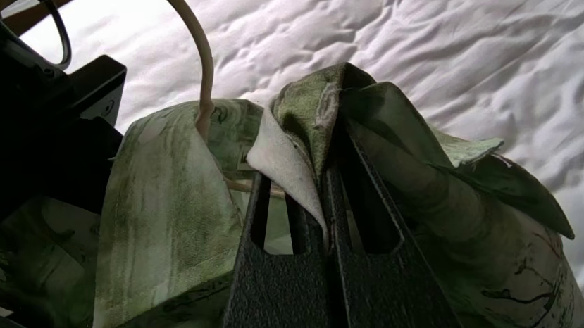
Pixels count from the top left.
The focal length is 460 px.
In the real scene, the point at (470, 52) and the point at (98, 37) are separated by 56.9 cm, point to point.
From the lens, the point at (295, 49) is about 62.9 cm away.
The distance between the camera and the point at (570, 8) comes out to 55.9 cm.
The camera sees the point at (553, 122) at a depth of 50.4 cm.
